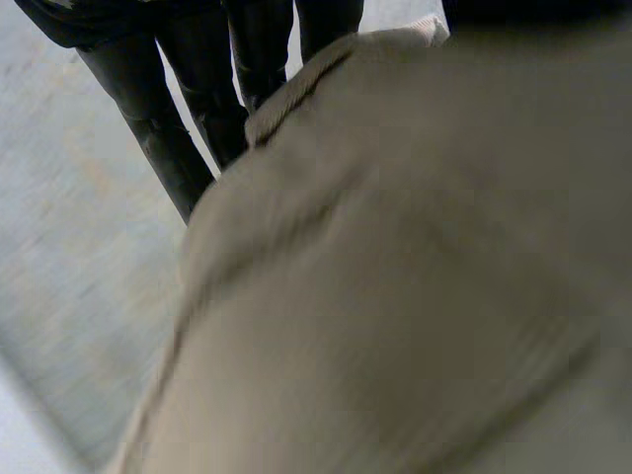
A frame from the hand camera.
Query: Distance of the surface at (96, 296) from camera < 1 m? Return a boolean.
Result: True
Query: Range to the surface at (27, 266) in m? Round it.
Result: Approximately 0.49 m.
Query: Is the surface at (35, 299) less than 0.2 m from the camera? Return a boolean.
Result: False
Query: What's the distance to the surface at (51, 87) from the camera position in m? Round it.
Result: Close to 0.52 m.
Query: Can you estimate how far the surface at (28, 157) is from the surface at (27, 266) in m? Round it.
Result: About 0.14 m, straight-line.
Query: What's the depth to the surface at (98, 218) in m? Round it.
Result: It's roughly 0.50 m from the lens.
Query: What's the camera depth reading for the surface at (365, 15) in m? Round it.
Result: It's 0.57 m away.
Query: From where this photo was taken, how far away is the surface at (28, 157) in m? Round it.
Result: I'd say 0.51 m.
